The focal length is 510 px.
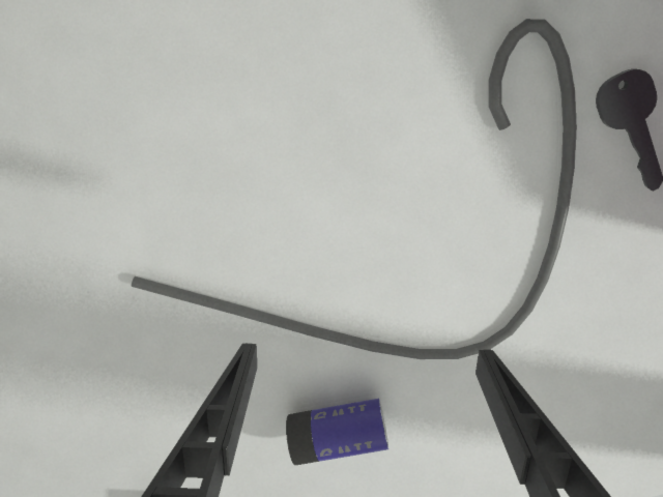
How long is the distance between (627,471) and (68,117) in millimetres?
351

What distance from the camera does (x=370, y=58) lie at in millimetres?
212

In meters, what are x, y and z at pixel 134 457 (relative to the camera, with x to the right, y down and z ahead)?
(-0.113, 0.120, 0.292)

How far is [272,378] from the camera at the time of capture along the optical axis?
0.272 metres

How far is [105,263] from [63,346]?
55 millimetres

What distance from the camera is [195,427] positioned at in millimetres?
119

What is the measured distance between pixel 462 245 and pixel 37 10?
8.17 inches

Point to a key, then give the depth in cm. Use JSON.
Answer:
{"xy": [632, 117], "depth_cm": 21.8}

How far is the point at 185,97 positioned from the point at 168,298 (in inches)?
3.87

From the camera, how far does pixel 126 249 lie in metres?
0.243

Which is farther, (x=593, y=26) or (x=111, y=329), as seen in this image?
(x=111, y=329)

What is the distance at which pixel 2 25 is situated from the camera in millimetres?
207

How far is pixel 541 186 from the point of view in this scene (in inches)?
9.17

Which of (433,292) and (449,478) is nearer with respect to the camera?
(433,292)

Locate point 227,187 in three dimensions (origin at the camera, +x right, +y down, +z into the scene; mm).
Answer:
(-48, -28, 232)

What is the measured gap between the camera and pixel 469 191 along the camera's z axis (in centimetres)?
23.3

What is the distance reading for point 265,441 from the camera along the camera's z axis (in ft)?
0.944

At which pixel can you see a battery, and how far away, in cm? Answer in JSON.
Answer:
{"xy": [336, 432], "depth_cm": 25.7}

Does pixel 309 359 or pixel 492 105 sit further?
pixel 309 359
